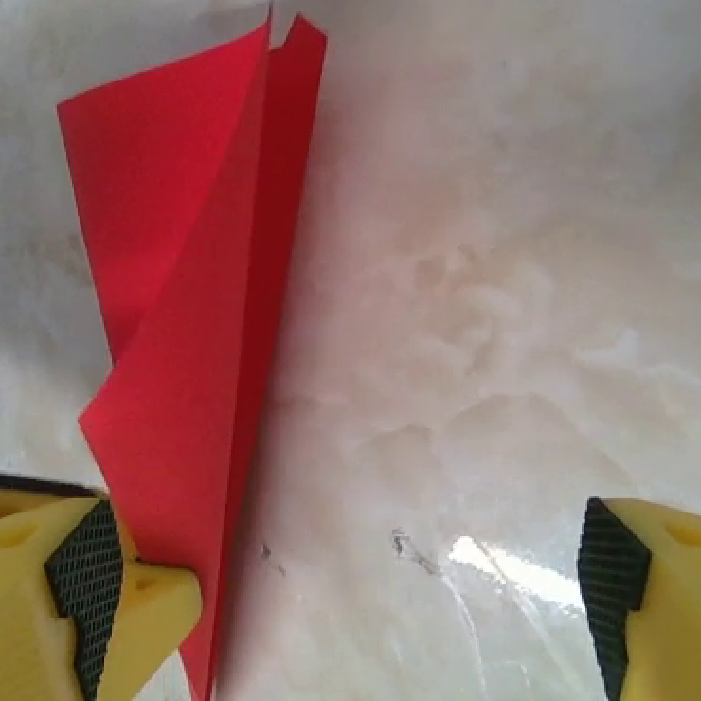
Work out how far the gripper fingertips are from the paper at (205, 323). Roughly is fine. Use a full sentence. Distance from the claw tips to the paper at (205, 323) is estimated at 0.09 m.
